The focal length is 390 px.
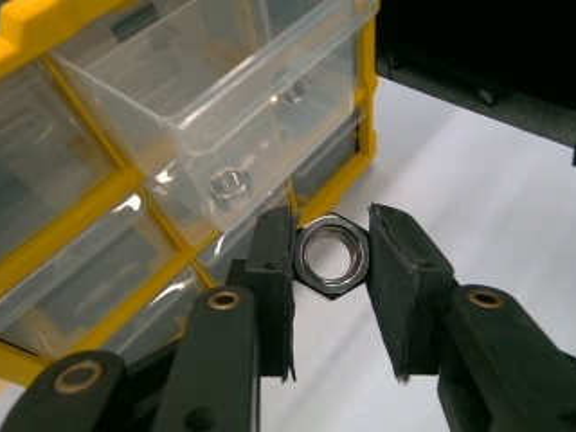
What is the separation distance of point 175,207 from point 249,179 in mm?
113

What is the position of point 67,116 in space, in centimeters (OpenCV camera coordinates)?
(-11.4, -5.1, 20.1)

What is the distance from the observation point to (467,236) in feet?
1.360

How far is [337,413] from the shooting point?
33.9 cm

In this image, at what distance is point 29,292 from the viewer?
0.224 m

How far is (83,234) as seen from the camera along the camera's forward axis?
235 millimetres

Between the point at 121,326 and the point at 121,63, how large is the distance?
20.2 cm

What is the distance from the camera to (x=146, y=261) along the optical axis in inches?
11.63

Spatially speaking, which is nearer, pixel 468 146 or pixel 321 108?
pixel 321 108

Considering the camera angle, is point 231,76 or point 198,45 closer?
point 231,76

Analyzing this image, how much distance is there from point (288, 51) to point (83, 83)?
92mm

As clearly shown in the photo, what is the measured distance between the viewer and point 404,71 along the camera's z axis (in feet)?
4.744

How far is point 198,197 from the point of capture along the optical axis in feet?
0.586

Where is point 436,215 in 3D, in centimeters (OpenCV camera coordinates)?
(16.6, -0.1, 43.6)

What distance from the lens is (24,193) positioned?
20.3 centimetres

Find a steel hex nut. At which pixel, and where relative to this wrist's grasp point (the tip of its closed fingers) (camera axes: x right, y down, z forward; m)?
(332, 258), offset (0.038, 0.038, 0.312)

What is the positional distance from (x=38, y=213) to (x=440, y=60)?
134.7cm

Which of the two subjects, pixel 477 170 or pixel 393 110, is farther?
pixel 393 110
